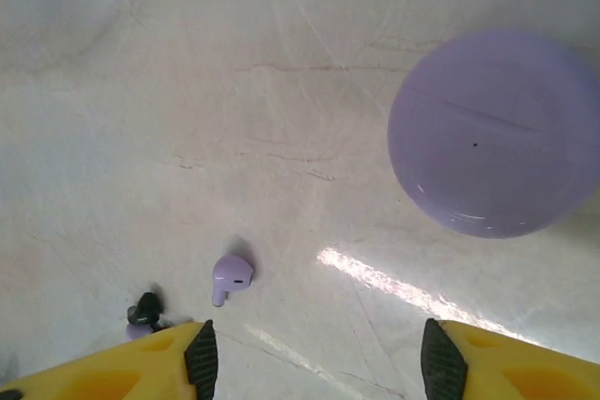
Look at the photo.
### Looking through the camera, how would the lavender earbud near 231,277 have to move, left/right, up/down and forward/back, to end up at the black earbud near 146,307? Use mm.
54 left, then 27 down, then 47 forward

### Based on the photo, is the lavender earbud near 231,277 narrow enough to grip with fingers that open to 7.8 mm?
nope

